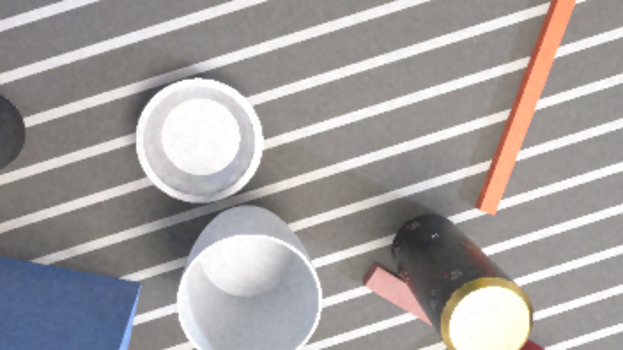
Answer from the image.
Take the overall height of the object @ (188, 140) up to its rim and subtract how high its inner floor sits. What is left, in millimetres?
18 mm.
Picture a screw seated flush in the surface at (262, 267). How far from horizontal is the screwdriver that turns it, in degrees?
90°.
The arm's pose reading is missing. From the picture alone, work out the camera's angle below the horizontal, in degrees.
76°.
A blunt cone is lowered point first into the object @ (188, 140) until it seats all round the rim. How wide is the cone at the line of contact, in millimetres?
73 mm.
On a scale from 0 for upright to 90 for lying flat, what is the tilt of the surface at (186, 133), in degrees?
90°.
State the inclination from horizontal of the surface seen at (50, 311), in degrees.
90°.
